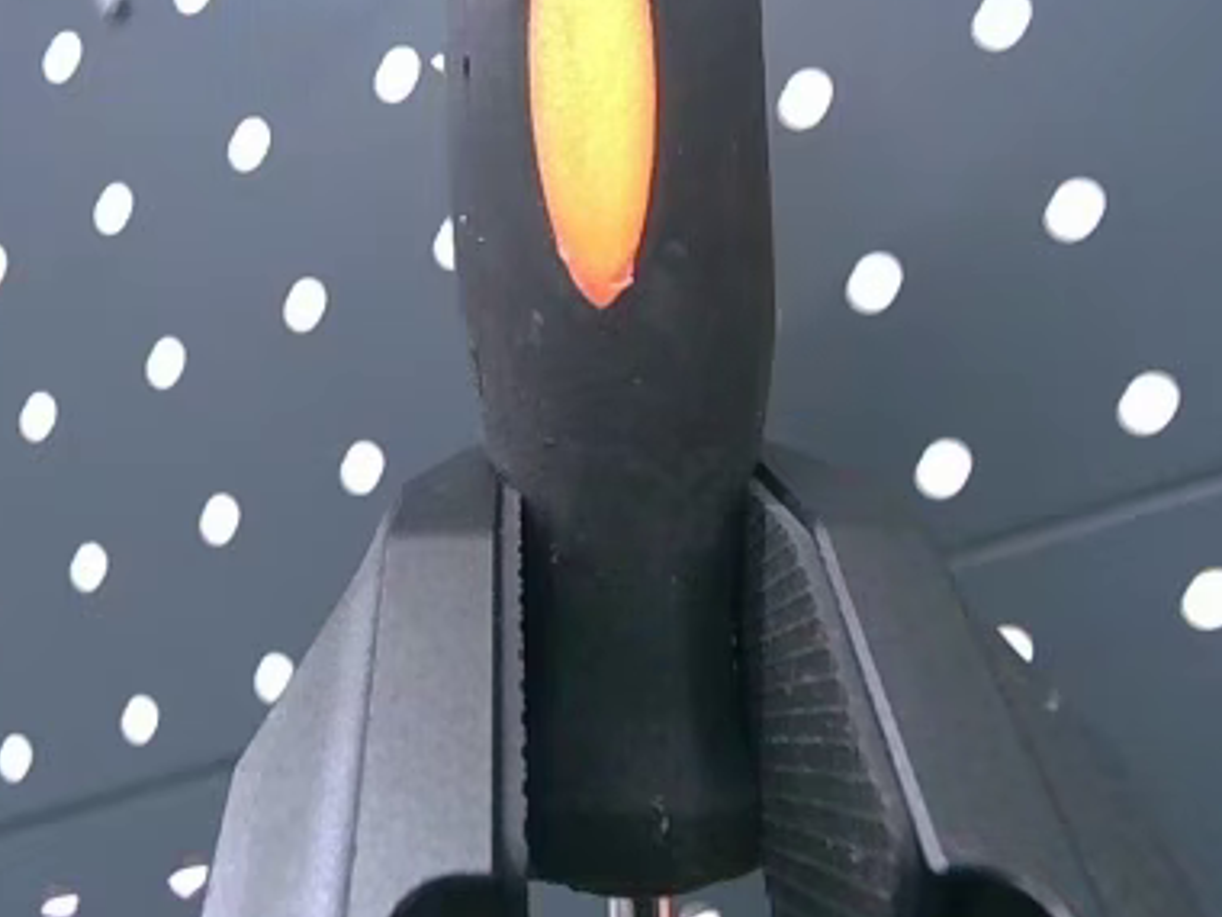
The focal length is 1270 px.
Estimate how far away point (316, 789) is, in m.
0.063
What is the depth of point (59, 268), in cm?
18.2
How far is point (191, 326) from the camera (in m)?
0.176
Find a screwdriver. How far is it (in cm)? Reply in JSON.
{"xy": [602, 326], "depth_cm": 8.1}
